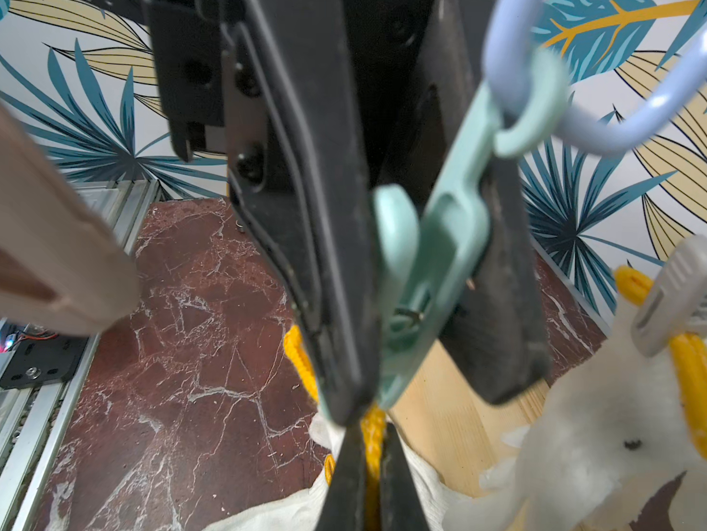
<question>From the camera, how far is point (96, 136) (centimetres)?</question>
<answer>Approximately 62.0 centimetres.</answer>
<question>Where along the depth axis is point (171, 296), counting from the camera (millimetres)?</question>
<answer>Approximately 499 millimetres.</answer>
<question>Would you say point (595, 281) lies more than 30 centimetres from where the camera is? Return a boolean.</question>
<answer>True</answer>
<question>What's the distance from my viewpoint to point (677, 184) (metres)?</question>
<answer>Approximately 0.391 metres.</answer>
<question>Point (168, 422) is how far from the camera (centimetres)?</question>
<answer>Approximately 38.4 centimetres.</answer>
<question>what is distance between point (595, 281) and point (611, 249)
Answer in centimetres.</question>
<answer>Approximately 5.9 centimetres.</answer>
